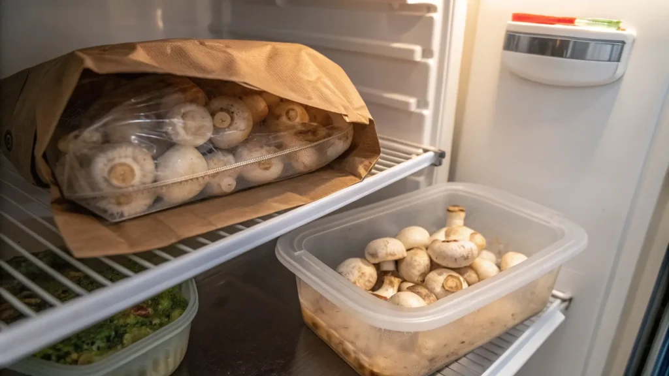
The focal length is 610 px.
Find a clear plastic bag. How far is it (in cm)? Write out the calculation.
Pixel: (184, 143)
Endpoints: (48, 155), (353, 130)
Size in the image = √((353 - 48)² + (155 - 130)²) = 306 px
Real size ≈ 24.6 cm
Distance = focal length · real size / size in the image = 610 · 24.6 / 306 = 49.0 cm
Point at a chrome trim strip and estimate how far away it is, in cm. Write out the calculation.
Pixel: (564, 47)
Endpoints: (505, 41), (621, 51)
Size in the image = √((621 - 505)² + (51 - 41)²) = 116 px
Real size ≈ 11.4 cm
Distance = focal length · real size / size in the image = 610 · 11.4 / 116 = 59.9 cm
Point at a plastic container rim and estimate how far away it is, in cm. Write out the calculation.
Pixel: (449, 303)
Endpoints: (297, 276), (586, 244)
Size in the image = √((586 - 297)² + (276 - 244)²) = 291 px
Real size ≈ 26.5 cm
Distance = focal length · real size / size in the image = 610 · 26.5 / 291 = 55.5 cm
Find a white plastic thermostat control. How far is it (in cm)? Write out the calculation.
Pixel: (566, 53)
Endpoints: (503, 51), (629, 57)
Size in the image = √((629 - 503)² + (57 - 51)²) = 126 px
Real size ≈ 12.3 cm
Distance = focal length · real size / size in the image = 610 · 12.3 / 126 = 59.5 cm
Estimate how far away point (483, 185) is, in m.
0.714
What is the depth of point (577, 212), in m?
0.649
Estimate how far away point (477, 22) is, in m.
0.675
